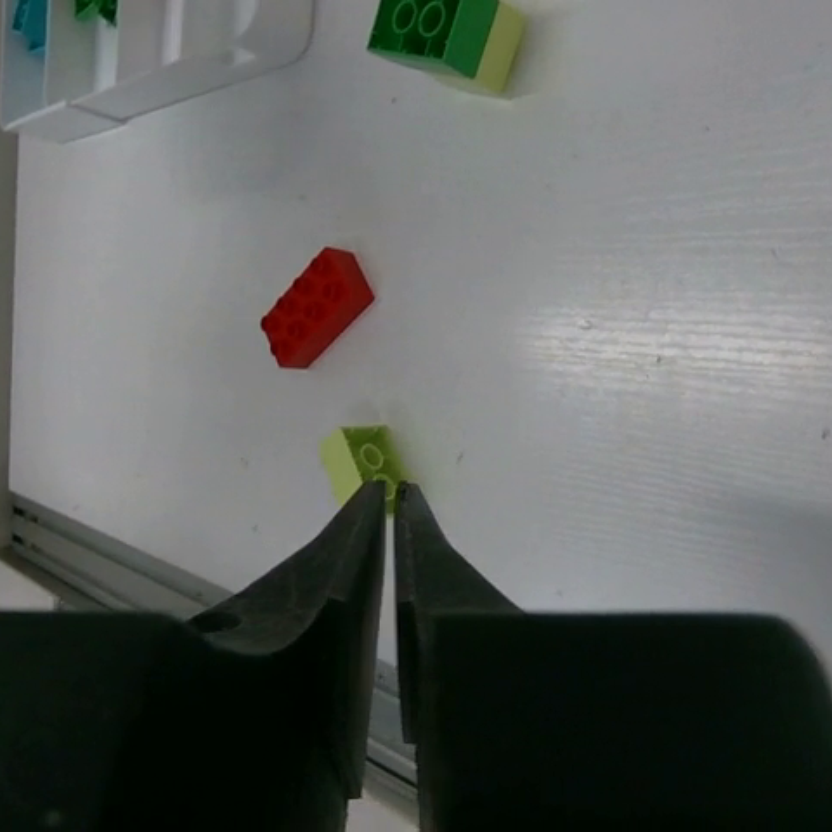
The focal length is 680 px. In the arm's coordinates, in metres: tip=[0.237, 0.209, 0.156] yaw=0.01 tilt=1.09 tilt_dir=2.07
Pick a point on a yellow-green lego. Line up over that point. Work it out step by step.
Yellow-green lego: at (359, 455)
Going straight down, the gripper lands at: (654, 472)
Error right in the image ≈ -0.129 m
Error up in the image ≈ 0.003 m
Image right, in the arm's axes = (cos(yaw), sin(yaw)) = (cos(0.01), sin(0.01)) = (1.000, 0.010)
Image up, in the arm's axes = (-sin(yaw), cos(yaw)) = (-0.010, 1.000)
Move = error right · image right + error up · image up = -0.129 · (1.000, 0.010) + 0.003 · (-0.010, 1.000) = (-0.129, 0.002) m
Goal = tip + move = (0.237, 0.209) + (-0.129, 0.002) = (0.108, 0.211) m
Distance to move = √((-0.129)² + 0.002²) = 0.129 m
Lined up to begin with (within 0.02 m)? 0.129 ≥ 0.02, so no
